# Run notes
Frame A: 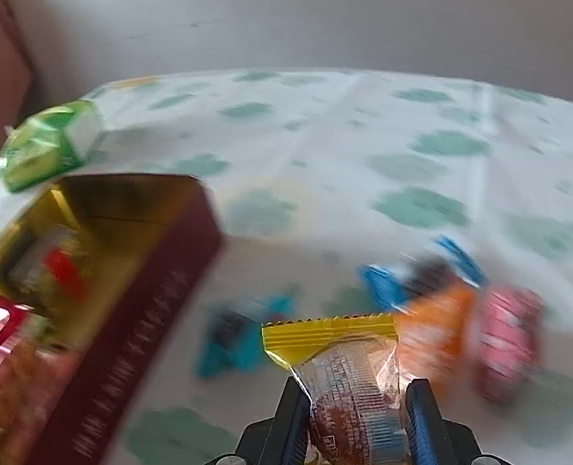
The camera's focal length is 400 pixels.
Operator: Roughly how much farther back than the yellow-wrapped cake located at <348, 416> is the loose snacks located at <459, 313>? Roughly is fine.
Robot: The loose snacks located at <459, 313> is farther by 7cm.
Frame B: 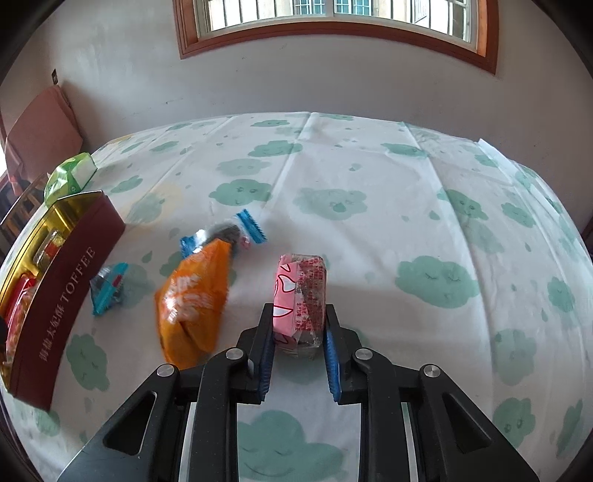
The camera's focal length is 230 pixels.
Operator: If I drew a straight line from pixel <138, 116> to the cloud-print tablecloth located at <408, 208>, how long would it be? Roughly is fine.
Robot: ~174cm
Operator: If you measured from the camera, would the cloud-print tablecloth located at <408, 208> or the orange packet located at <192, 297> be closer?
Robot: The orange packet sits closer.
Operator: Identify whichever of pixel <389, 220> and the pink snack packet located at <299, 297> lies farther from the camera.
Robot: Pixel <389, 220>, by depth.
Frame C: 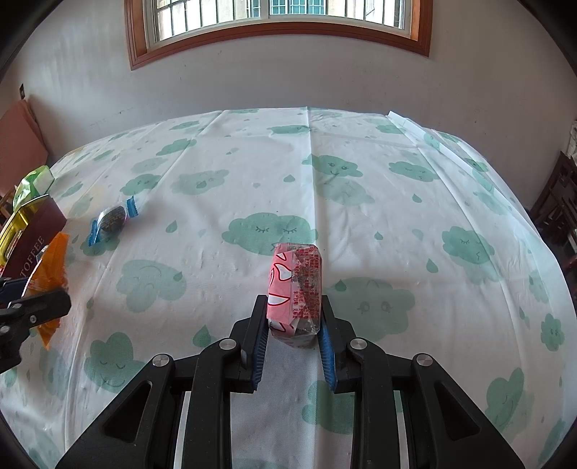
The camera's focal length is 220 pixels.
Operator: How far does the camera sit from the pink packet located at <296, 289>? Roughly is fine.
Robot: Maybe 10cm.
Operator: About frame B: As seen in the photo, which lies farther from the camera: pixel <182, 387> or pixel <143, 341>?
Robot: It would be pixel <143, 341>.
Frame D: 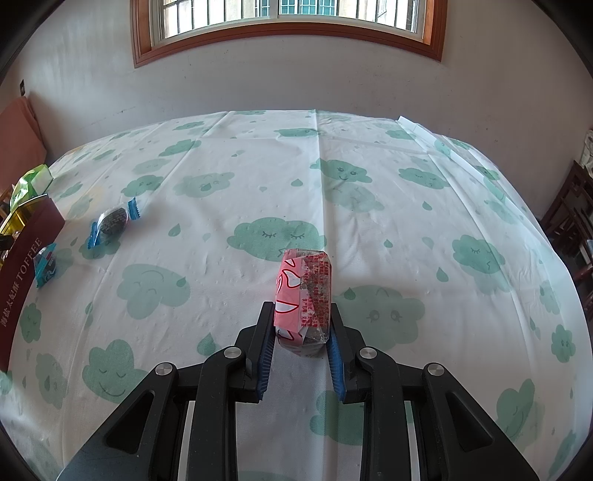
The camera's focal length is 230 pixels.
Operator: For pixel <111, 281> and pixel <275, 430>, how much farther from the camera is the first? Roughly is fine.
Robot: It's 5cm farther away.
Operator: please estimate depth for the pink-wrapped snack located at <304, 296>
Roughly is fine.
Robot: About 10cm.
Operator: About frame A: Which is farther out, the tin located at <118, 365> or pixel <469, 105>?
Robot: The farther one is pixel <469, 105>.
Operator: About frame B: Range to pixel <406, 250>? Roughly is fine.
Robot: 16cm.
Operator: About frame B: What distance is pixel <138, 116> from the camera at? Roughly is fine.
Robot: Around 109cm.
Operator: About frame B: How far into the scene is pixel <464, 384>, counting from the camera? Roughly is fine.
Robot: Looks like 9cm.
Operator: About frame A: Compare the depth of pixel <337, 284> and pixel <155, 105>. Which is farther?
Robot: Pixel <155, 105>, I'd say.
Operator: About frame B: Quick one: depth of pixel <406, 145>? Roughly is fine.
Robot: Estimated at 28cm.
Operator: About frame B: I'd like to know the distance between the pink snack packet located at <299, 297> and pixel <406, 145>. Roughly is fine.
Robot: The distance is about 30cm.
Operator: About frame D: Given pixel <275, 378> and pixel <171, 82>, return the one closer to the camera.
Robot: The closer one is pixel <275, 378>.
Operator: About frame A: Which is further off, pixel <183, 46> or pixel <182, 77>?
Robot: Pixel <183, 46> sits farther back.
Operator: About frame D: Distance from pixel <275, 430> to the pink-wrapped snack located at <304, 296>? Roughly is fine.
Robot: My estimate is 7cm.
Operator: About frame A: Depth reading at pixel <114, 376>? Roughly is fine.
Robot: About 19cm.
